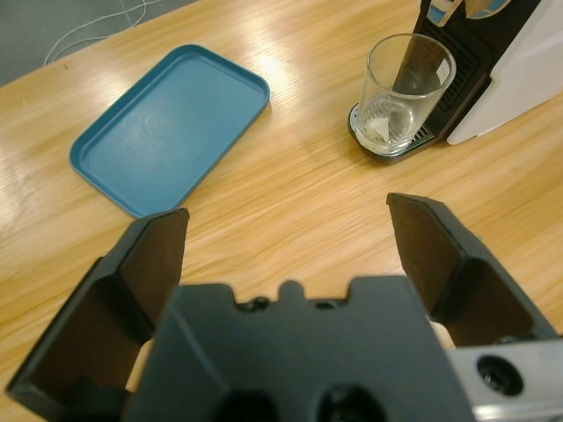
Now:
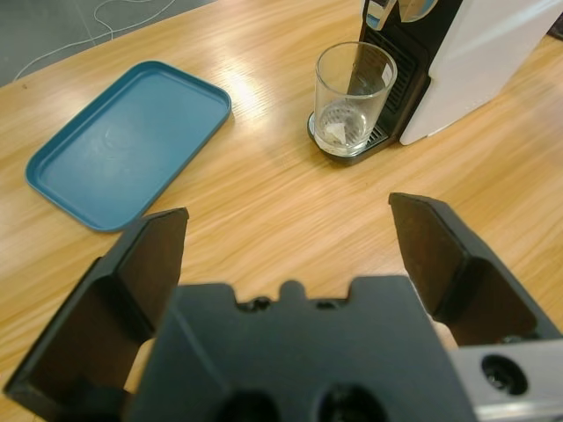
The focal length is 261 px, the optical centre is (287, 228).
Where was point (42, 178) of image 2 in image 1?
[85, 162]
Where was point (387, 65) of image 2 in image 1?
[444, 61]
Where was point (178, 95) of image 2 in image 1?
[216, 81]
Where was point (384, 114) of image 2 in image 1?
[435, 113]
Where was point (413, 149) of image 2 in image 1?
[460, 149]
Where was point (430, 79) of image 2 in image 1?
[491, 80]
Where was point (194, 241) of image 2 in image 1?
[227, 234]
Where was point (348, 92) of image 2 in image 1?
[397, 87]
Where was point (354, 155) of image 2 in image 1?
[395, 154]
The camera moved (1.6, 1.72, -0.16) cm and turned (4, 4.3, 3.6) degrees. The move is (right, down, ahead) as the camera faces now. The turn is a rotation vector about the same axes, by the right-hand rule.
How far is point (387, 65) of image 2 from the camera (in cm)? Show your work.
Same point in image 1: (444, 61)
Lens distortion: small
Without the rotation = (444, 61) rotated by (-4, -4.3, -3.6) degrees = (404, 83)
Shift in y = 83 - 65 = 18 px
Pixels from centre = 83 - 228 = -145 px
Depth = (focal length * move down - pixels from centre * move ahead) / shift = (261 * 1.72 - (-145) * (-0.16)) / 18 = (448.92 - 23.2) / 18 = 425.72 / 18 = 23.7 cm
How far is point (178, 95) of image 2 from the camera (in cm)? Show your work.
Same point in image 1: (216, 81)
Lens distortion: small
Without the rotation = (216, 81) rotated by (-4, -4.3, -3.6) degrees = (189, 106)
Shift in x = 189 - 178 = 11 px
Pixels from centre = 189 - 287 = -98 px
Depth = (focal length * move right - pixels from centre * move ahead) / shift = (261 * 1.6 - (-98) * (-0.16)) / 11 = (417.6 - 15.68) / 11 = 401.92 / 11 = 36.5 cm
